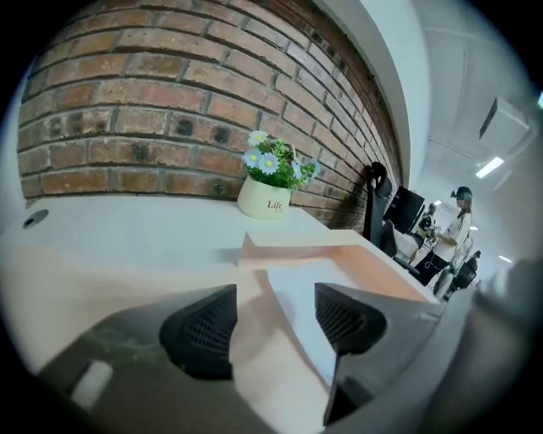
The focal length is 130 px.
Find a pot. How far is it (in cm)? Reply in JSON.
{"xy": [265, 197], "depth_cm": 26.0}
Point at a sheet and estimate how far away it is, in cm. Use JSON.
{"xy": [297, 309], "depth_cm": 12.0}
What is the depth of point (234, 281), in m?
0.129
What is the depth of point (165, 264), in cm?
11.4
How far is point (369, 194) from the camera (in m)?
0.500
